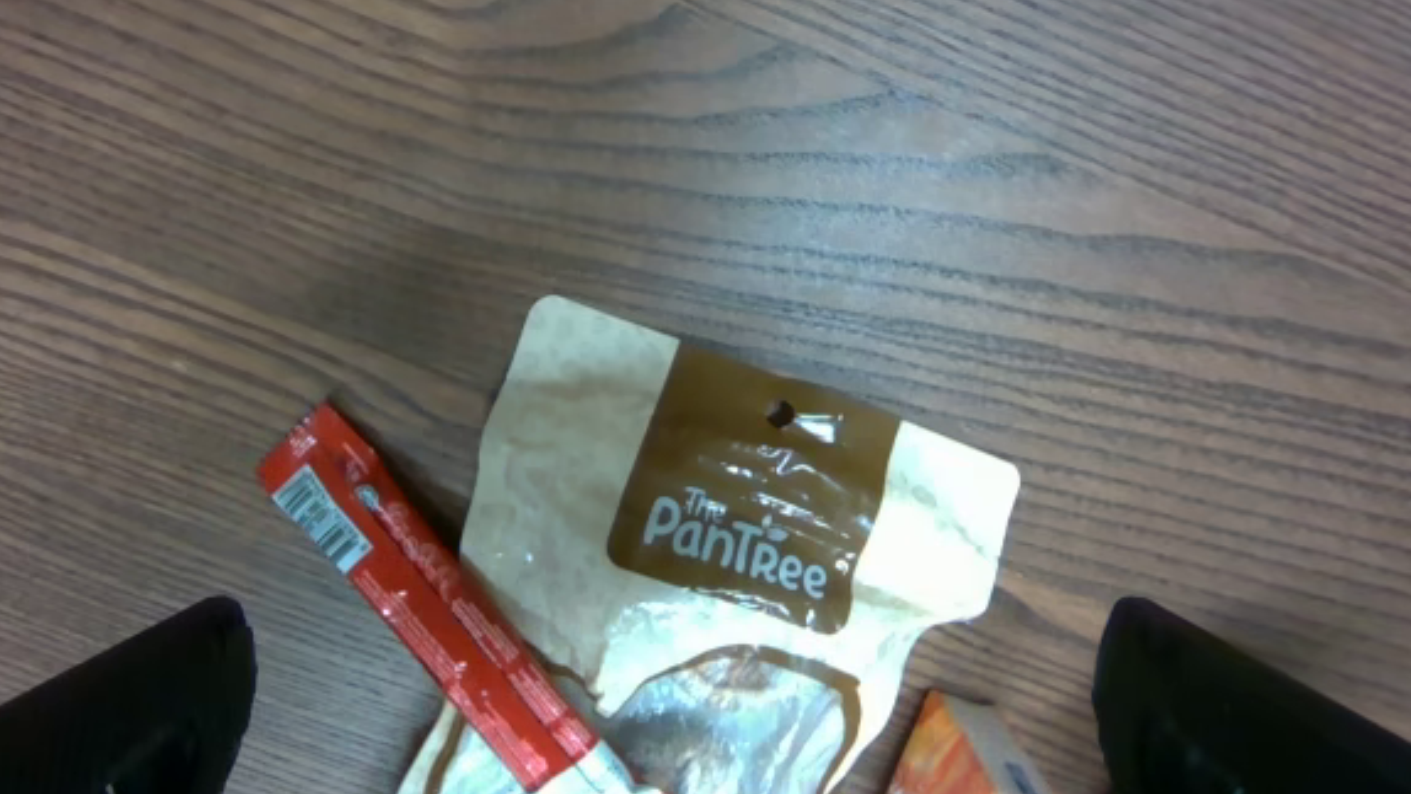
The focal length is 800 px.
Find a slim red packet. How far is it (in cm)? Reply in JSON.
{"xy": [328, 483], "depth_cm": 23.2}
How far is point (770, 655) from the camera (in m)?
0.222
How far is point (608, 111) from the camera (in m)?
0.224
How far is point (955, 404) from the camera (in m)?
0.239
